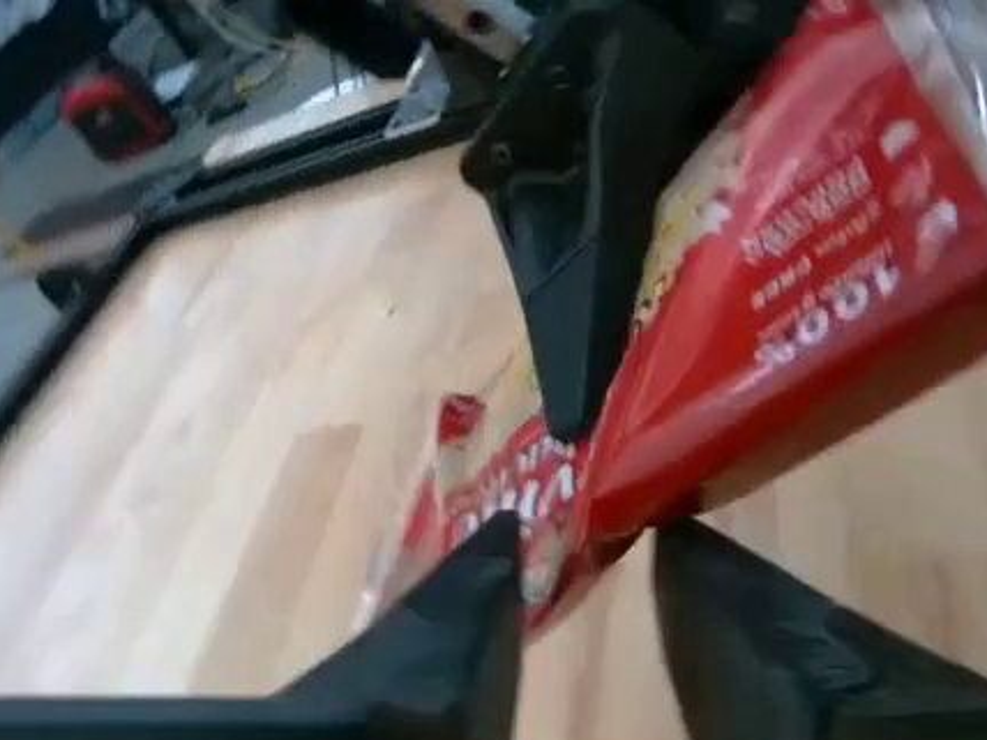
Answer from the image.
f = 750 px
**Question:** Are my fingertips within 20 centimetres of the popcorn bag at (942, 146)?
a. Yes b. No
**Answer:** a

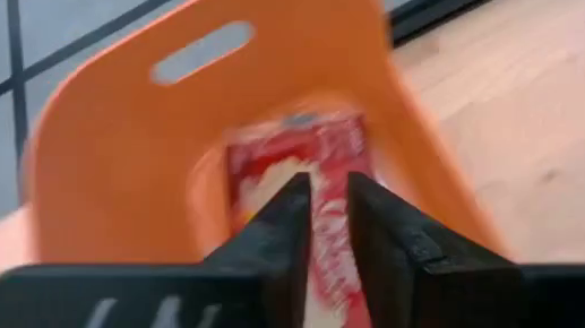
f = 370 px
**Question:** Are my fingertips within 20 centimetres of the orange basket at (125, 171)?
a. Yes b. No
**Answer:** a

